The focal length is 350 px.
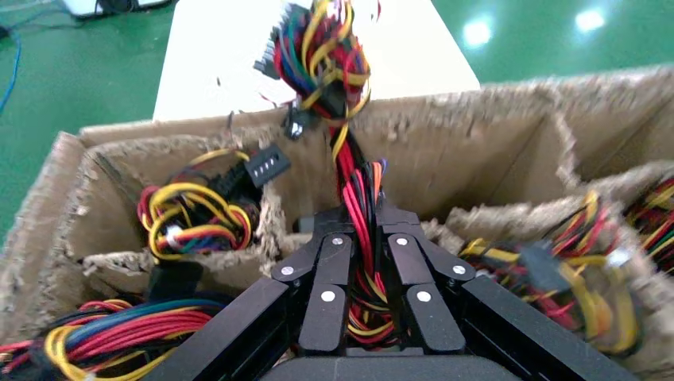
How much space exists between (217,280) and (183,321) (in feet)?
0.091

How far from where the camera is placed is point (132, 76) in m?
1.691

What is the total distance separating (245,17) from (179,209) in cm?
73.6

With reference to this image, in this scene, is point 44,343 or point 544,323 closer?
point 544,323

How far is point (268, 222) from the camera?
178 mm

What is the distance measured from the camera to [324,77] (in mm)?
166

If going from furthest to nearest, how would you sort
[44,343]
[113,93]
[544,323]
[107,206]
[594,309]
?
[113,93] → [107,206] → [594,309] → [44,343] → [544,323]

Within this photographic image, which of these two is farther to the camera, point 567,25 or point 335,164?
point 567,25

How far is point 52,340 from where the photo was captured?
122 millimetres

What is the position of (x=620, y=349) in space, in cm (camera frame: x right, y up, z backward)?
(12.0, -6.6, -14.6)

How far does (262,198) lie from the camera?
192 millimetres

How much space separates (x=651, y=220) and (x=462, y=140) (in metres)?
0.113

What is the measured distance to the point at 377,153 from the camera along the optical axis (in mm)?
226

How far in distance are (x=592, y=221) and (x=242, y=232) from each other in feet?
0.557

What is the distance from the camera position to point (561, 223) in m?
0.169

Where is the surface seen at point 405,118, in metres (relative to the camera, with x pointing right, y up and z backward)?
(0.040, 0.046, -0.210)

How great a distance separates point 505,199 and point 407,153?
88mm

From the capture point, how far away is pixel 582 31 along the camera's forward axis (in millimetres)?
1778

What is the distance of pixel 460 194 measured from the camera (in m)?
0.265

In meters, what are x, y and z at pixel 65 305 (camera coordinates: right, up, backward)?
(-0.126, -0.052, -0.158)

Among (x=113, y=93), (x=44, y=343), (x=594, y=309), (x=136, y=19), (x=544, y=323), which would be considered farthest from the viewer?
(x=136, y=19)

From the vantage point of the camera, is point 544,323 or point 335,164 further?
point 335,164

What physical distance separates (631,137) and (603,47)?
195.3 cm
